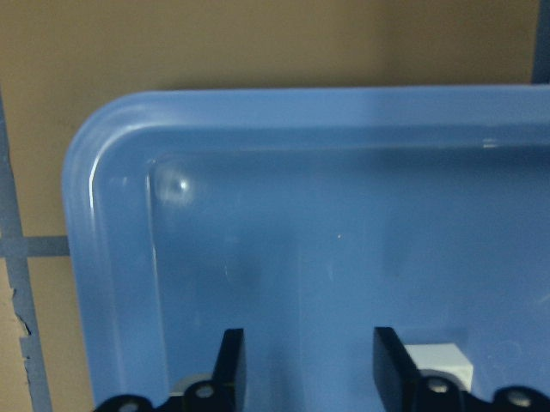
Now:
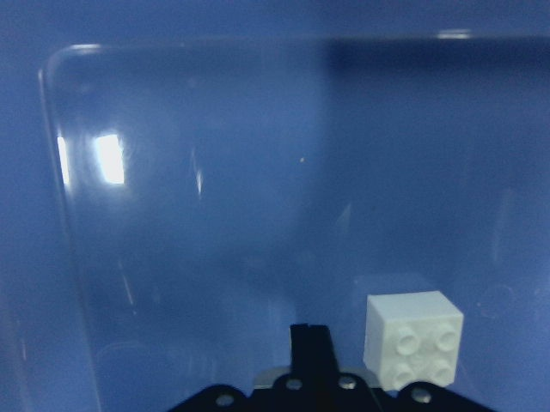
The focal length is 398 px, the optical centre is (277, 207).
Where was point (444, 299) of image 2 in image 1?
[457, 350]
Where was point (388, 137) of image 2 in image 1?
[410, 218]
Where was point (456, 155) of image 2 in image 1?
[467, 233]
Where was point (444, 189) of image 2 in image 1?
[457, 260]
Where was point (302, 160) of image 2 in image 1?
[339, 236]
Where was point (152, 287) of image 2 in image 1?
[219, 330]
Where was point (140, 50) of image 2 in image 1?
[221, 154]
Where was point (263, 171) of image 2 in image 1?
[309, 242]
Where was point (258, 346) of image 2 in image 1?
[300, 382]
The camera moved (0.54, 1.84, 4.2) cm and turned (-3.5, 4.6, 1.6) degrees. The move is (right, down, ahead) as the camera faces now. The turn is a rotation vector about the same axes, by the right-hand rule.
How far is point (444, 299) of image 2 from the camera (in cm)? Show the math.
Match in image 1: (457, 350)
Lens distortion: small
Corrected for the turn = (457, 350) rotated by (3.5, -4.6, -1.6) degrees = (420, 315)
Parallax in x = 420 - 444 = -24 px
Pixels from centre = 420 - 277 = 143 px
Depth = (focal length × move right - pixels from centre × move ahead) / parallax = (398 × 0.54 - 143 × 4.2) / (-24) = (214.92 - 600.6) / (-24) = -385.68 / (-24) = 16.1 cm
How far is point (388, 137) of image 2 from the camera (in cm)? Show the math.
Match in image 1: (410, 218)
Lens distortion: small
Corrected for the turn = (410, 218) rotated by (3.5, -4.6, -1.6) degrees = (375, 191)
Parallax in y = 191 - 137 = 54 px
Pixels from centre = 191 - 207 = -16 px
Depth = (focal length × move down - pixels from centre × move ahead) / parallax = (398 × 1.84 - (-16) × 4.2) / 54 = (732.32 - (-67.2)) / 54 = 799.52 / 54 = 14.8 cm
